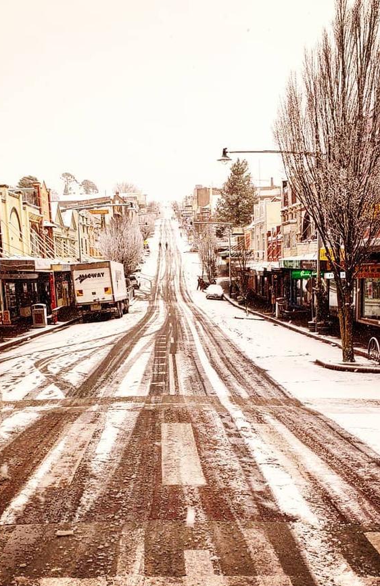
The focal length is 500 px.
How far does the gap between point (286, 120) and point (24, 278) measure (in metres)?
16.4

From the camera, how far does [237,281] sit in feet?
146

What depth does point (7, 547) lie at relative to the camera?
466 centimetres

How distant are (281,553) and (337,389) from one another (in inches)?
288

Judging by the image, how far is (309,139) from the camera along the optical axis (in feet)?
42.8

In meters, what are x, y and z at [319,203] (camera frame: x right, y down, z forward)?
(3.33, -2.30, 12.90)

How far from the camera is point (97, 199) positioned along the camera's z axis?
3009 inches

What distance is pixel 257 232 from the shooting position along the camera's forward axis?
177 ft

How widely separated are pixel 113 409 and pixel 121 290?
2226cm

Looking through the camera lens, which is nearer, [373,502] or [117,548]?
[117,548]

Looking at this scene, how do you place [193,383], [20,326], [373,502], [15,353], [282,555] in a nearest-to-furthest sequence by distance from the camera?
[282,555], [373,502], [193,383], [15,353], [20,326]

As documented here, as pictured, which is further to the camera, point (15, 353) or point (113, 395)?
point (15, 353)

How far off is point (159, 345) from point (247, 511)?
1334cm

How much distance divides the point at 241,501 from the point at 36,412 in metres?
5.34

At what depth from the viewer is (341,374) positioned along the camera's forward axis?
13.1 meters

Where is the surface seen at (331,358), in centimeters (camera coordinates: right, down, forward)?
(435, 200, 1536)

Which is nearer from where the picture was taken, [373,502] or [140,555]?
[140,555]

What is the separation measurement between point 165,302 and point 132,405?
3433 centimetres

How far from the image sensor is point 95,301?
28.2 m

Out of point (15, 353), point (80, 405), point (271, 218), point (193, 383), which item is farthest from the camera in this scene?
point (271, 218)

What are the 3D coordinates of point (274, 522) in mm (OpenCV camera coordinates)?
(874, 2365, 5137)

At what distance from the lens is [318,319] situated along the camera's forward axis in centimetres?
2122

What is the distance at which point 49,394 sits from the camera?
36.5ft
